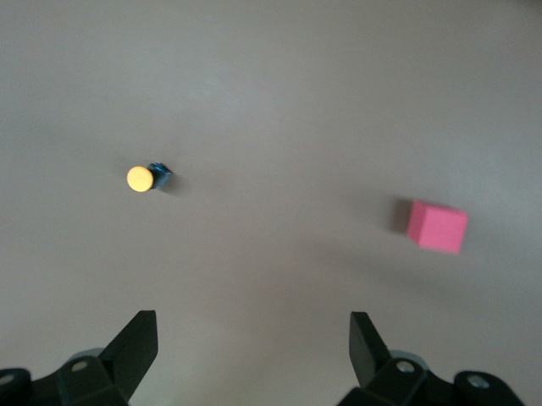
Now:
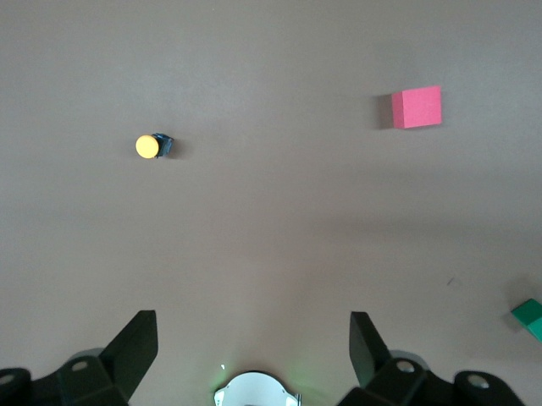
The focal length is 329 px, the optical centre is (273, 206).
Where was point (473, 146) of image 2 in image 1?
[481, 278]
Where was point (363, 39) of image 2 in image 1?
[402, 136]
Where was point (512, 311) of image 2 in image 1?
out of view
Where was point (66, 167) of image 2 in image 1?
[48, 164]
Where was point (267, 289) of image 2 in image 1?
[223, 354]
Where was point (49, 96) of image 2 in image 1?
[54, 85]
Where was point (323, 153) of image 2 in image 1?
[324, 236]
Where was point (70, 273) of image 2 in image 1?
[18, 273]
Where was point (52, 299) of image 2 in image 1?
out of view
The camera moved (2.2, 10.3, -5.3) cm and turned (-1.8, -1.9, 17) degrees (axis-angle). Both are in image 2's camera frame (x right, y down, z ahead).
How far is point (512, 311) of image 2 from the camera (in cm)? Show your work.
Same point in image 1: out of view, so can't triangulate
Depth ≈ 66.0 cm
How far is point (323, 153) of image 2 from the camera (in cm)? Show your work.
Same point in image 1: (324, 236)
Lens distortion: small
With the camera's turn undone = (324, 236) rotated by (1.8, 1.9, -17) degrees = (340, 208)
Parallax in y = 208 - 153 = 55 px
Pixels from centre = 208 - 206 = 2 px
Depth = (focal length × move down - pixels from centre × move ahead) / parallax = (329 × 10.3 - 2 × (-5.3)) / 55 = (3388.7 - (-10.6)) / 55 = 3399.3 / 55 = 61.8 cm
